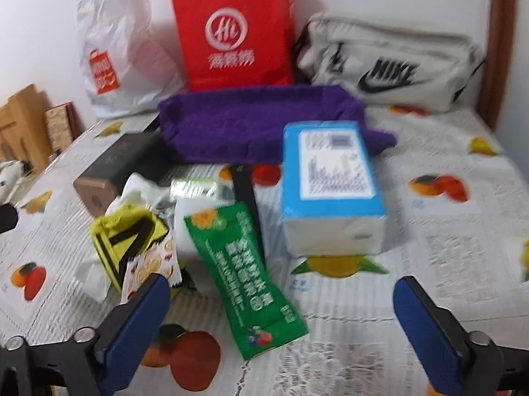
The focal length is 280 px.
At which pixel can you see the purple towel, and how far away, in centimeters? If something is missing from the image, reply "not visible".
(257, 121), 46.9 cm
Locate a green packet and estimate the distance from the camera (centimeters). If something is missing from the image, reply "not visible".
(248, 281), 20.9 cm
